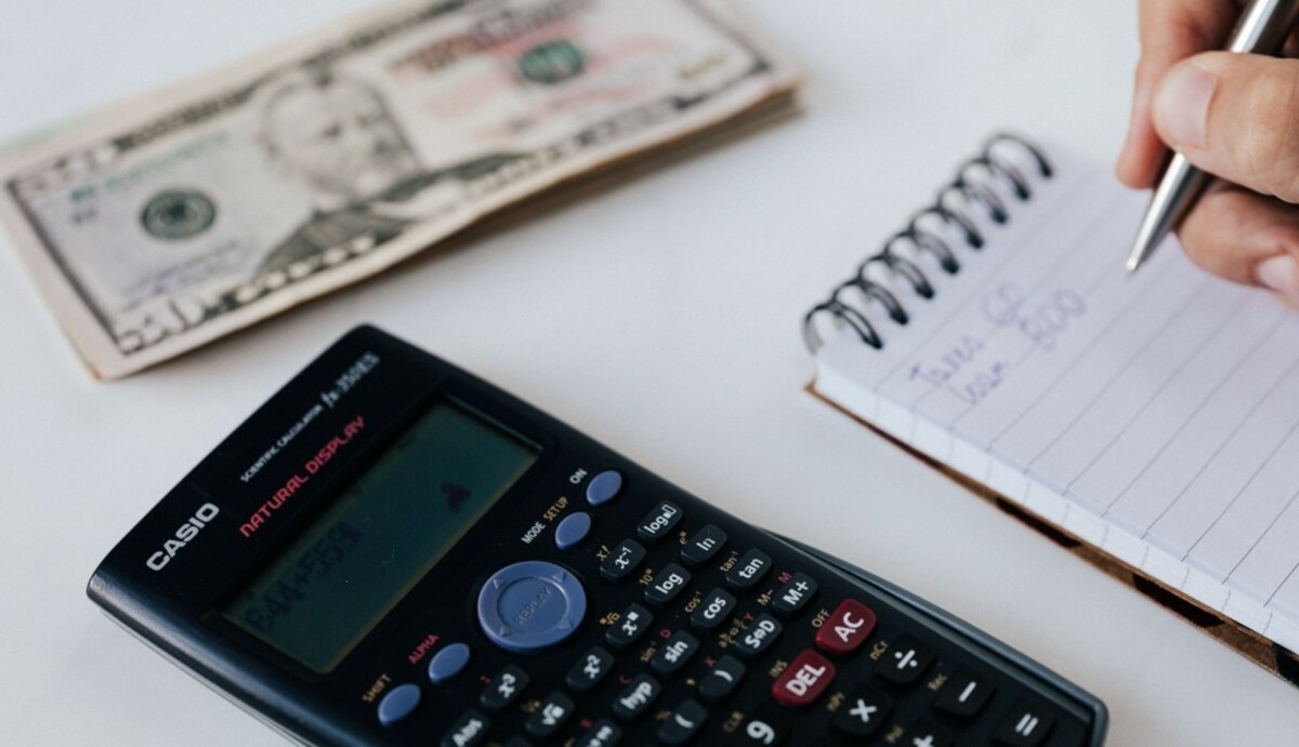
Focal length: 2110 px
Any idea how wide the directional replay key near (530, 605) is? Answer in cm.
1.6 cm
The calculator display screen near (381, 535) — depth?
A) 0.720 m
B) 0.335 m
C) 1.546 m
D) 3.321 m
B
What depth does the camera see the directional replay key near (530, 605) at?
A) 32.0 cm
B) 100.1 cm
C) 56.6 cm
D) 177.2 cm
A
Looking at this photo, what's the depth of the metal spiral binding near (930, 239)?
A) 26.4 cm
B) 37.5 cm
B
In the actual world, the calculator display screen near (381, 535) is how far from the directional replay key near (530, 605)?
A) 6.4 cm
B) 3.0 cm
B
